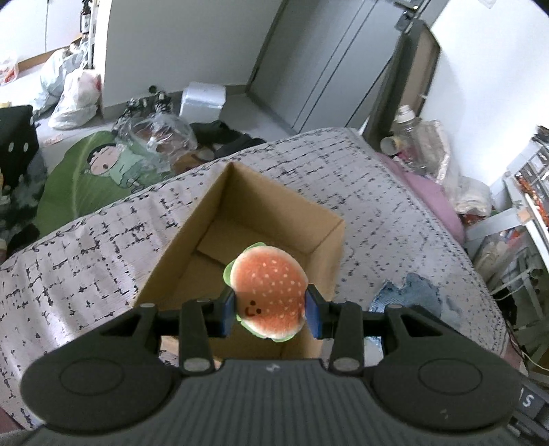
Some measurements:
Need depth of point (x=108, y=224) from the camera. Roughly is fine. Tell me briefly.
=> Somewhere near 27cm.
Distance to point (x=301, y=191) exceeds distance to point (x=150, y=213) by how much? Roughly is fine. Answer in a sentence.
=> It's 13cm deeper.
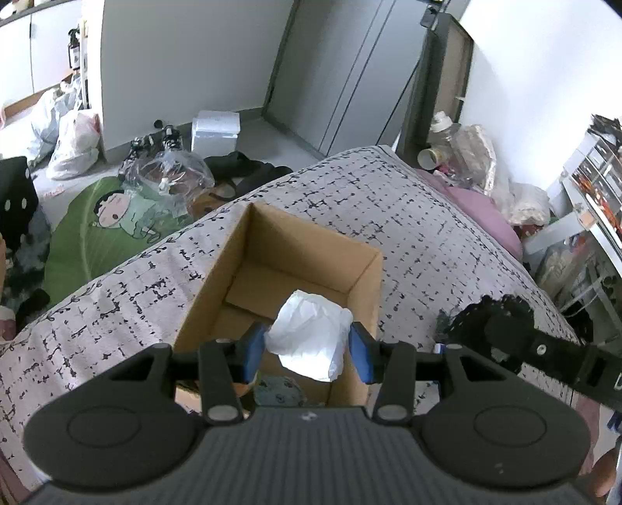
Need depth of point (x=364, y=285) from the camera. Roughly is fine. Tell me briefly.
=> Somewhere near 31cm.
Distance to point (x=137, y=148) exceeds distance to point (x=342, y=381) by how much? Roughly is fine. Answer in a sentence.
=> It's 66cm deeper.
